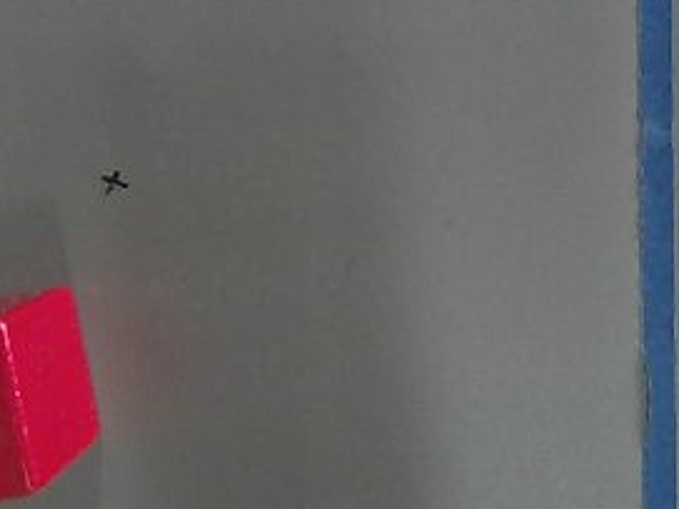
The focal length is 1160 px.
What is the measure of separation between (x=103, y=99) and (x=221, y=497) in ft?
0.423

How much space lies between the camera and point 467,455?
36.1cm

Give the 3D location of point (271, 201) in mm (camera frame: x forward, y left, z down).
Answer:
(357, 21, -16)

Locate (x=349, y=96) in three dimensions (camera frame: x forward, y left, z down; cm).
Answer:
(34.8, -0.3, -4.8)

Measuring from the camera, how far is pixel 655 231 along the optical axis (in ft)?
1.119

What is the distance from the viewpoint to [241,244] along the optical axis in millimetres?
360

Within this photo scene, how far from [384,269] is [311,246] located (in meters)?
0.023

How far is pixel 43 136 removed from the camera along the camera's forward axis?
1.195ft

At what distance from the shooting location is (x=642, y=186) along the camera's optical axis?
339 millimetres

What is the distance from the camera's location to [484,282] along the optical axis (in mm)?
351

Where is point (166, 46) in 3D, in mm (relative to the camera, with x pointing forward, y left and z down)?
(354, 53, -63)

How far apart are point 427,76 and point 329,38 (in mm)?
32

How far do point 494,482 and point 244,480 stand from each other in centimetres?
7.8

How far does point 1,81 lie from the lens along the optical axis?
36.3 centimetres

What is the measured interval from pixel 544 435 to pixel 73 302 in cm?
15.1

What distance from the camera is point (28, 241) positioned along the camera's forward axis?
0.371m

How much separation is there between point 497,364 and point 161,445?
10.8cm

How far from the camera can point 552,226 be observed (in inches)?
13.58
